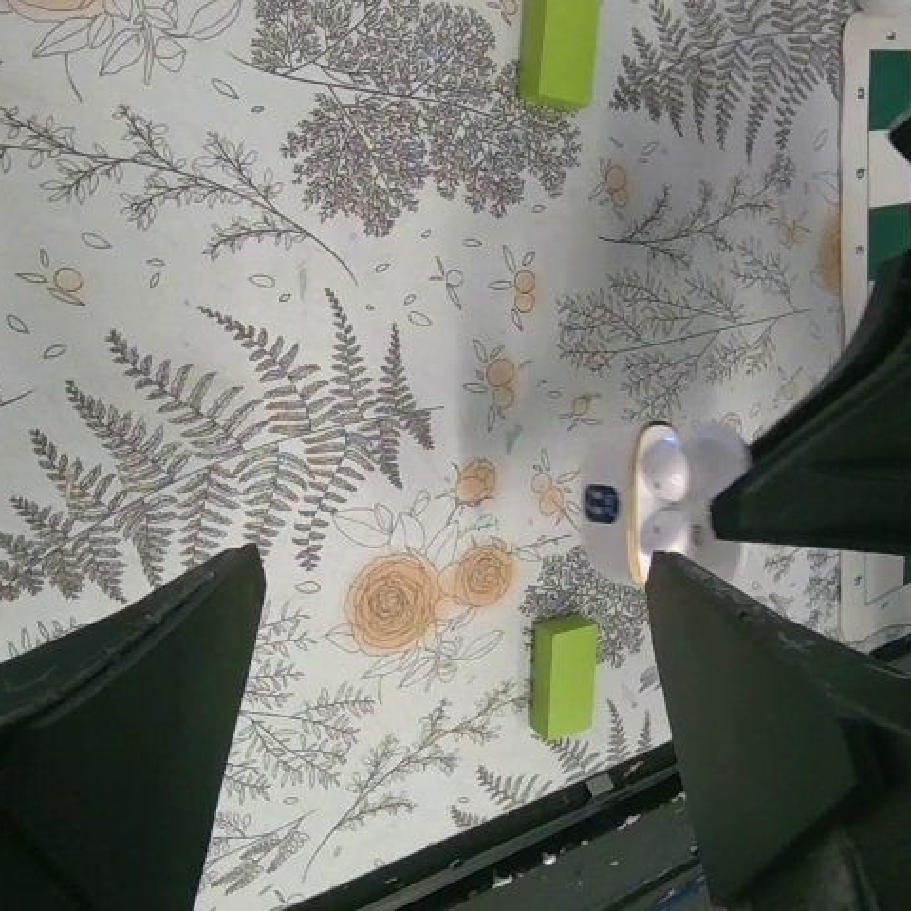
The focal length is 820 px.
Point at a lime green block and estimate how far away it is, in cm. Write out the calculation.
Pixel: (568, 634)
Opposite edges: (561, 737), (566, 618)
Apparent size = √((566 - 561)² + (737 - 618)²) = 119 px
Actual size ≈ 5.4 cm
Distance = focal length × actual size / apparent size = 820 × 5.4 / 119 = 37.2 cm
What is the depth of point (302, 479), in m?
0.289
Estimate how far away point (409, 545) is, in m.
0.315
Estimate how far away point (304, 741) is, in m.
0.308
